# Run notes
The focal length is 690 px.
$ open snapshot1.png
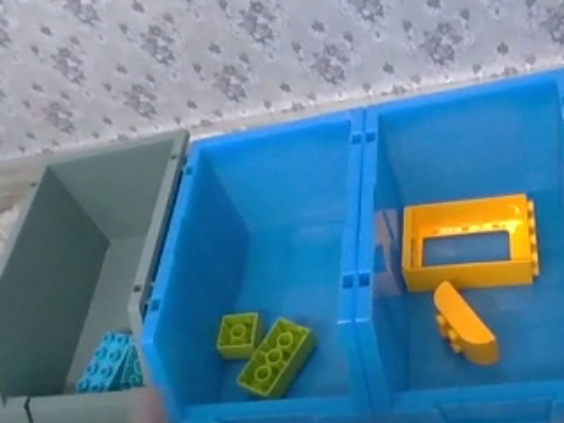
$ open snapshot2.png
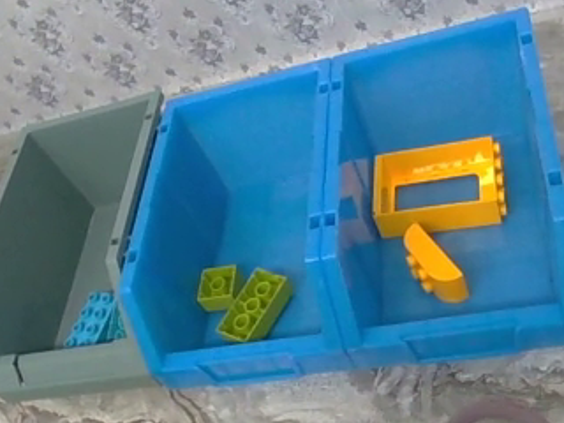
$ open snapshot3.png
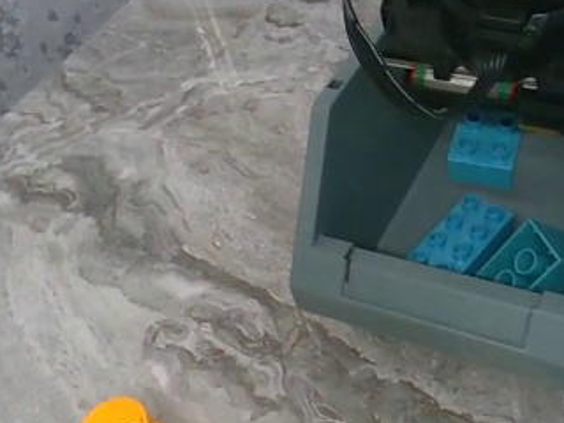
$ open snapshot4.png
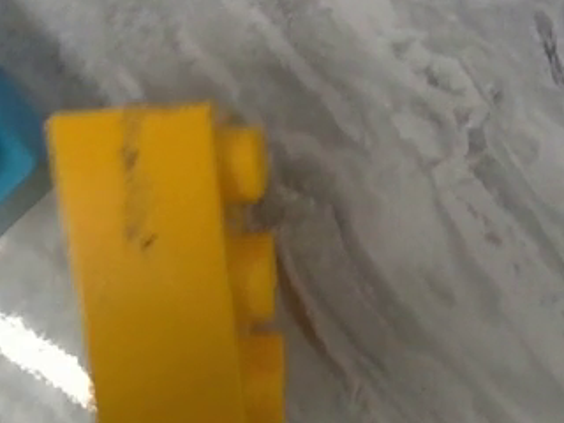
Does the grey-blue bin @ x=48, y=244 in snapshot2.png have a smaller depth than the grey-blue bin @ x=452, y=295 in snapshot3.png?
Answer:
no
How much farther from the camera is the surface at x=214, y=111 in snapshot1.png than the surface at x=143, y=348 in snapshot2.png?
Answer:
32.2 centimetres
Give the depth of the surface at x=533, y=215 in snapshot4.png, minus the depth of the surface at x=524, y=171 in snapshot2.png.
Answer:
-44.7 centimetres
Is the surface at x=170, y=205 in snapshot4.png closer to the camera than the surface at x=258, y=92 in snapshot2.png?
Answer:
yes
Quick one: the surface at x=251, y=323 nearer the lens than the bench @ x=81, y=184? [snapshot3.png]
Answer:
yes
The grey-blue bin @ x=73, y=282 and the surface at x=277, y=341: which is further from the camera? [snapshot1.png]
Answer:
the grey-blue bin @ x=73, y=282
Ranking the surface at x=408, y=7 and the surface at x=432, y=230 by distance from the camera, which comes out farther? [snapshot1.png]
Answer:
the surface at x=408, y=7
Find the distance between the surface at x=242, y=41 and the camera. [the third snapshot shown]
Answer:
approximately 62.5 centimetres
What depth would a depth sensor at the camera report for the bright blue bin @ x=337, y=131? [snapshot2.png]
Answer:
approximately 51.0 centimetres
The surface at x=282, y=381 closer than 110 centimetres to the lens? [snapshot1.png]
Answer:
yes
